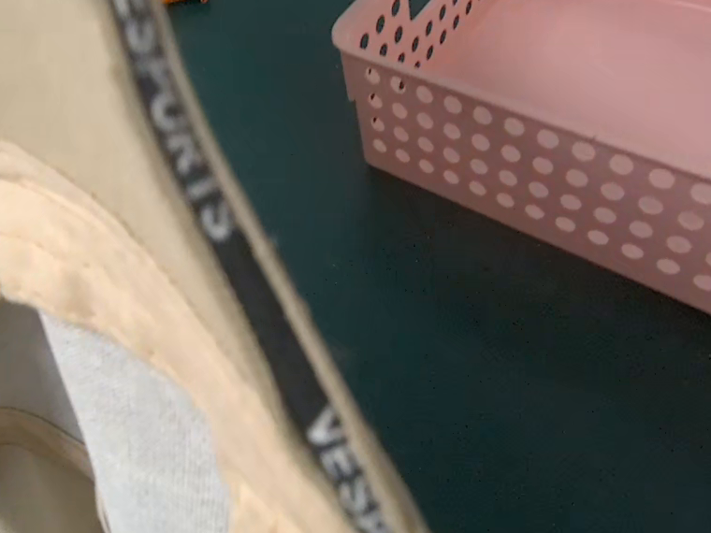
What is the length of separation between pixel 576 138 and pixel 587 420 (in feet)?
0.379

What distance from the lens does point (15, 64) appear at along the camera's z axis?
0.071 m

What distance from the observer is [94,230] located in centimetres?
6.9

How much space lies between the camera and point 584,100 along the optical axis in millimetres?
430

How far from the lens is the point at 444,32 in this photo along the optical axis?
43.6cm

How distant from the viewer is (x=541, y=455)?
30.1 cm

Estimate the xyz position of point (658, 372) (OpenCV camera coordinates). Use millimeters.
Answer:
(131, 47, 324)

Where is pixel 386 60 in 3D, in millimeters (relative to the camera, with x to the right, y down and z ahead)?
(12, -95, 335)

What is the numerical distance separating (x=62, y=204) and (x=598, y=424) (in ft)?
0.936

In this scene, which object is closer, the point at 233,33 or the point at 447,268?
the point at 447,268

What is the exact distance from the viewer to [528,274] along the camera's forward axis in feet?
1.176

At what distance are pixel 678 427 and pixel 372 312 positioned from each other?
0.140m

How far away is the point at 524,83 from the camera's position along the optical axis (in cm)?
44.2

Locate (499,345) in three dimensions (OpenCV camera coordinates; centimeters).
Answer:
(6.6, 3.7, 33.4)

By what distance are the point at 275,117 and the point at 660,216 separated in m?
0.241

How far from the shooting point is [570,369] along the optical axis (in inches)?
12.83

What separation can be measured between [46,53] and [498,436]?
275mm

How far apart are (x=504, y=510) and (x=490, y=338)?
0.267 feet

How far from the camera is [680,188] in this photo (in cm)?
29.1
